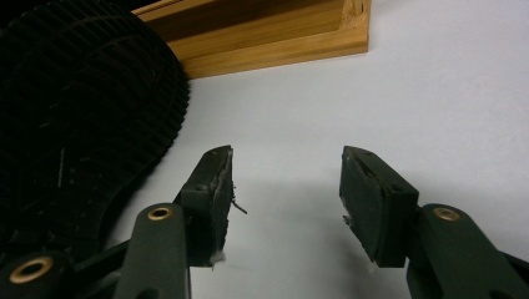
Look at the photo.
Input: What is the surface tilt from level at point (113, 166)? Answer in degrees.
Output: 80 deg
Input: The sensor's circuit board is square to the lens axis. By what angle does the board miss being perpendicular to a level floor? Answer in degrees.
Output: 45 deg
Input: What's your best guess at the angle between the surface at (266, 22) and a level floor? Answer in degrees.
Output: 1 deg
